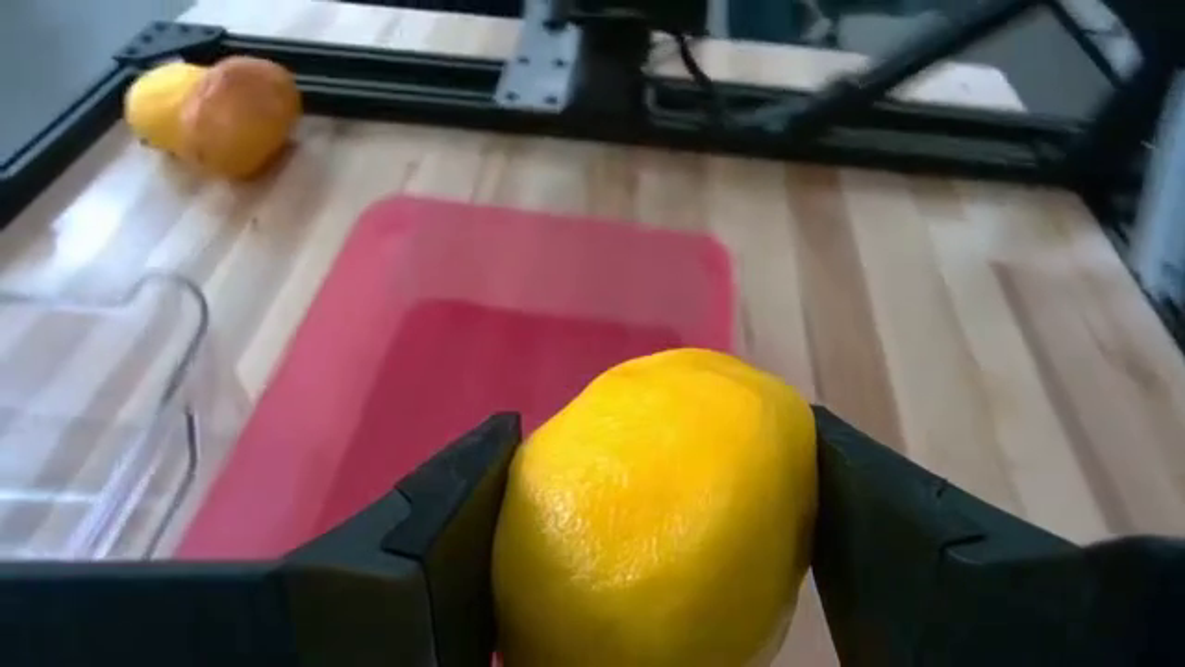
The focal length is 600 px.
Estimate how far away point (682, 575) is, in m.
0.07
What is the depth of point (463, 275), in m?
0.34
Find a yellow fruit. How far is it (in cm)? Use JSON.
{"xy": [656, 519], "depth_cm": 7.1}
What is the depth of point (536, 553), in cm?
7.3
